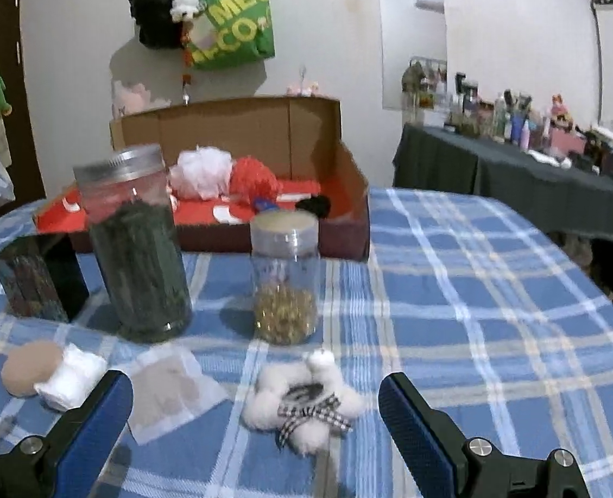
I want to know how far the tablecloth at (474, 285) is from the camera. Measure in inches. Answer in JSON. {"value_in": 10.9}
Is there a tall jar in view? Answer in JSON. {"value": true}
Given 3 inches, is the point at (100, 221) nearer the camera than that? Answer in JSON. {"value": false}
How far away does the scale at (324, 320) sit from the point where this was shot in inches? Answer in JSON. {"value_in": null}
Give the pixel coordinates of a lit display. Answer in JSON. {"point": null}
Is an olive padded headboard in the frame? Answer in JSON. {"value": false}
